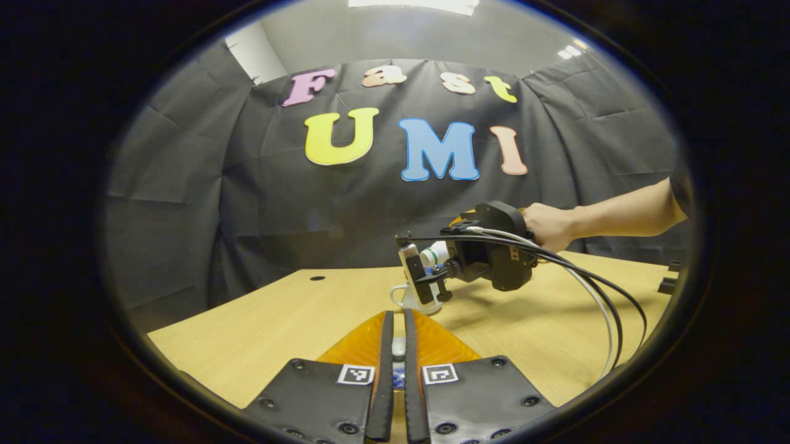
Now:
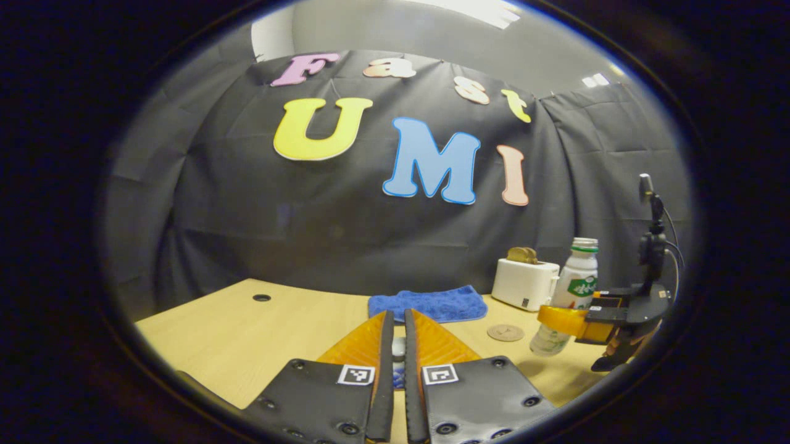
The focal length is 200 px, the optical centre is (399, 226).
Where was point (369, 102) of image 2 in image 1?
[376, 110]
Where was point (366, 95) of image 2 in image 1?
[371, 104]
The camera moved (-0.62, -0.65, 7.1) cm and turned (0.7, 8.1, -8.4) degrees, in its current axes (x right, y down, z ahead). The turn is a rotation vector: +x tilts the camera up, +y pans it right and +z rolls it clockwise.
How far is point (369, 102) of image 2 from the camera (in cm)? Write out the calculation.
Same point in image 1: (376, 110)
Lens distortion: too large to triangulate
Depth: about 66.0 cm
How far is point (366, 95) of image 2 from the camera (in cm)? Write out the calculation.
Same point in image 1: (371, 104)
Lens distortion: too large to triangulate
Depth: about 66.0 cm
